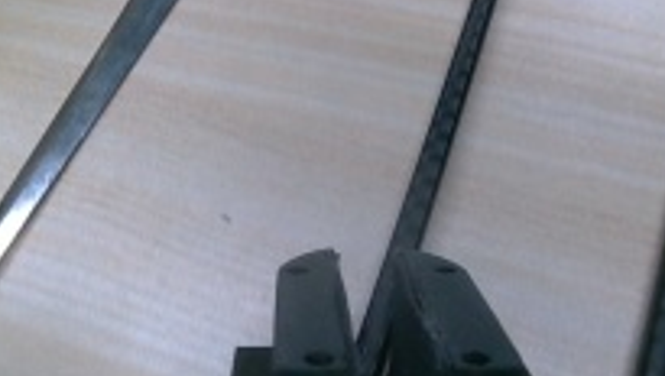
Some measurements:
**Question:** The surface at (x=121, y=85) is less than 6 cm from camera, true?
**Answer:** no

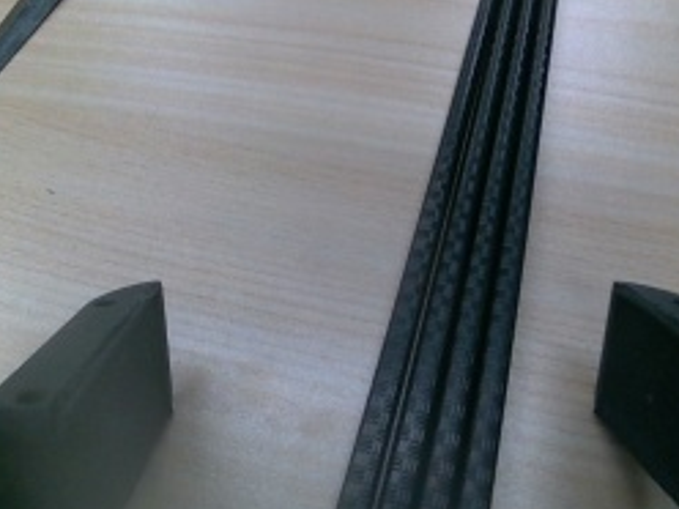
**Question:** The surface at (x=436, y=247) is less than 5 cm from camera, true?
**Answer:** no

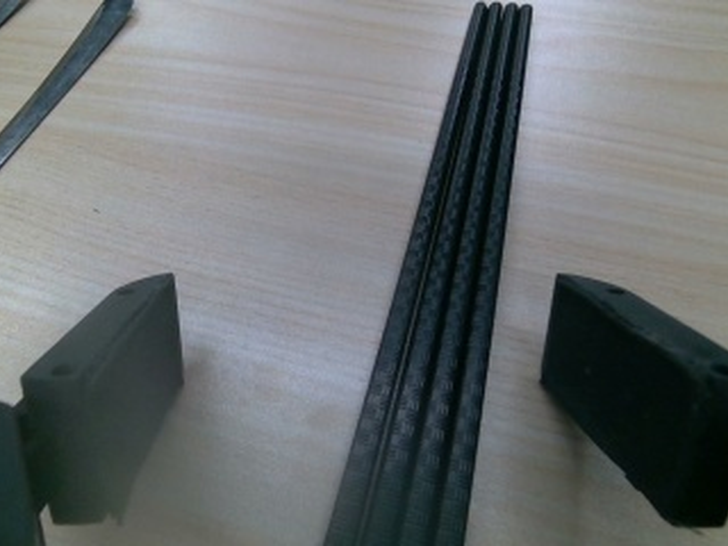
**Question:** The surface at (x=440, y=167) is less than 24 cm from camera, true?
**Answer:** yes

